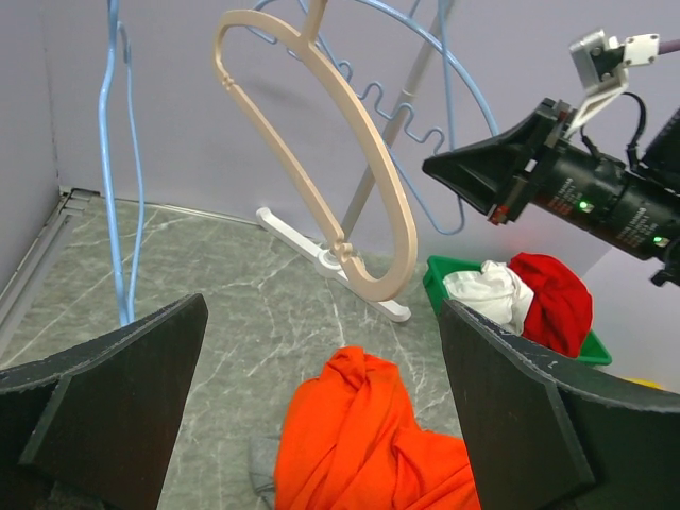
| the orange cloth located at <355, 452> sideways correction | 2.6 centimeters to the right. |
| TCP to the orange cloth located at <355, 452> along tool axis | 5.7 centimeters. |
